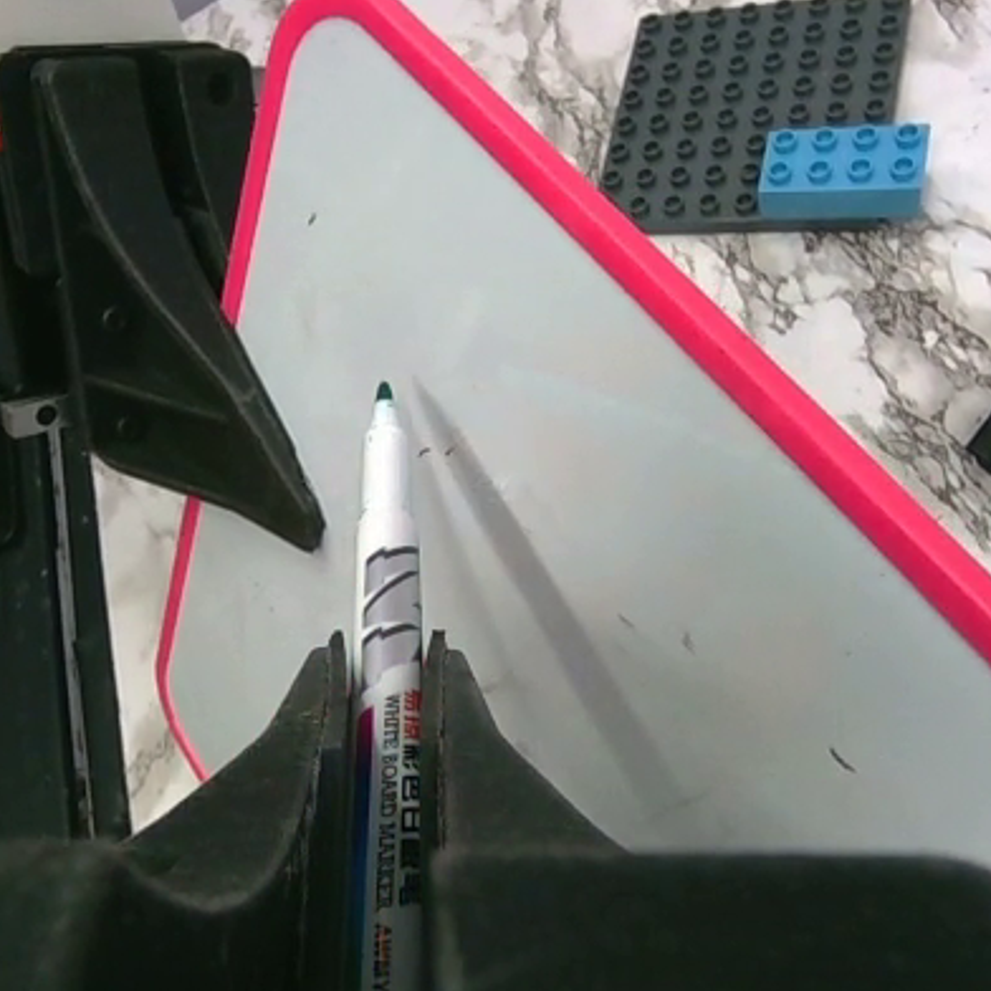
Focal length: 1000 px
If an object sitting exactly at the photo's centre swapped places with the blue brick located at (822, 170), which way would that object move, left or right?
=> right
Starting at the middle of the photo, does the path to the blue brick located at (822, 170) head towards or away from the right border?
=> towards
